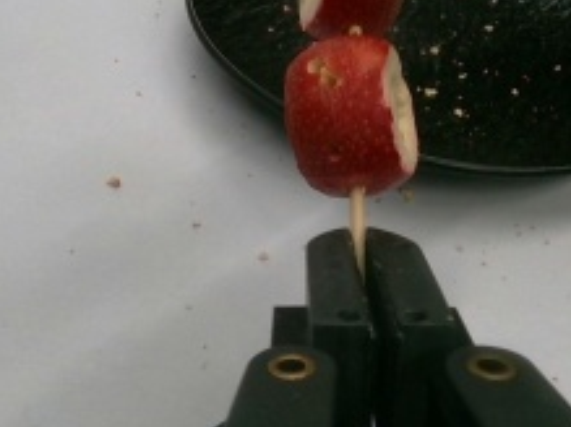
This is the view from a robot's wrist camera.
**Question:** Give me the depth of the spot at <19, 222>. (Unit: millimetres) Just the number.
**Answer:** 173

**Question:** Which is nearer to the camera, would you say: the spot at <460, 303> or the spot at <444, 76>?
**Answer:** spot at <460, 303>

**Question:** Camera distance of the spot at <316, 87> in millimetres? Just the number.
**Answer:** 87

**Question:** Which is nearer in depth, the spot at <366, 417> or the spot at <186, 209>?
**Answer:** spot at <366, 417>

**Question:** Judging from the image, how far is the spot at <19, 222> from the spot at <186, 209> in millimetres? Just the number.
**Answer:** 50

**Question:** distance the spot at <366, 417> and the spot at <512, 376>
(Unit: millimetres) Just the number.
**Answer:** 21

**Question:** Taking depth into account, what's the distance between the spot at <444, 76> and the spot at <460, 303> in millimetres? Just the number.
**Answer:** 104

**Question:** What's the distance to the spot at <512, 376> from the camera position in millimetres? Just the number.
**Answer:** 66

